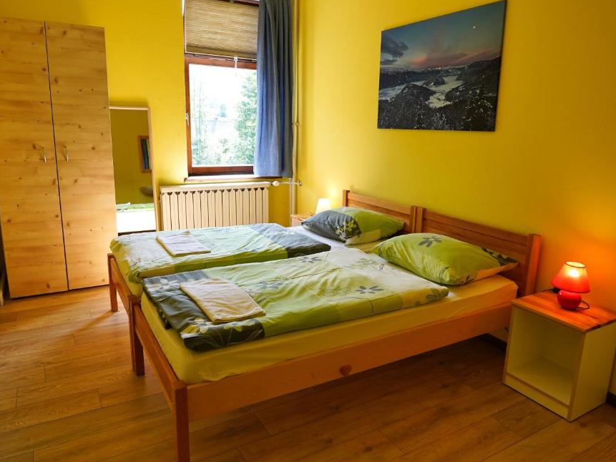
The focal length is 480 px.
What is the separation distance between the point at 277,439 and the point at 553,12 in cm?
257

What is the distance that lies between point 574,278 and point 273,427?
163 centimetres

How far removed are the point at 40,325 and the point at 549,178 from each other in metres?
3.32

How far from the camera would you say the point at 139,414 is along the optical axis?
2.35 m

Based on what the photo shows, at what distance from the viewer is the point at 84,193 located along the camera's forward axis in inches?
148

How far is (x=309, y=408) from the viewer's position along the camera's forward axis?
243cm

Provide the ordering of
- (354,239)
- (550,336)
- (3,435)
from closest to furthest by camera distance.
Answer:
(3,435)
(550,336)
(354,239)

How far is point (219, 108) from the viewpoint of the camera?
4761 mm

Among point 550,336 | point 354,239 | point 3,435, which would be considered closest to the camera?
point 3,435

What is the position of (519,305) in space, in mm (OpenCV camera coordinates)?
(1103, 387, 2497)

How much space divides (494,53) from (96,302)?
323 centimetres

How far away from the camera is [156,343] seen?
2.20 metres

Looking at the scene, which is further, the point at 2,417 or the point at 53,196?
the point at 53,196

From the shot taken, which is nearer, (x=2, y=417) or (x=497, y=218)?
(x=2, y=417)

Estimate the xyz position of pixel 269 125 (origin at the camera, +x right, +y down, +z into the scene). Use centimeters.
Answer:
(-38, -104, 474)

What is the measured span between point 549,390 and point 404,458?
0.91 metres

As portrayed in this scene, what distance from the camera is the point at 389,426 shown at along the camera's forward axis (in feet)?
7.55

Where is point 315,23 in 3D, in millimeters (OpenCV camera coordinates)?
(69, -1950, 4517)

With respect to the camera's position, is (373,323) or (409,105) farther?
(409,105)

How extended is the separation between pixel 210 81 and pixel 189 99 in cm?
27

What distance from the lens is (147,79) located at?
4.24m

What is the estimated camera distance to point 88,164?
372 cm

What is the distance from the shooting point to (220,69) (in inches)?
184
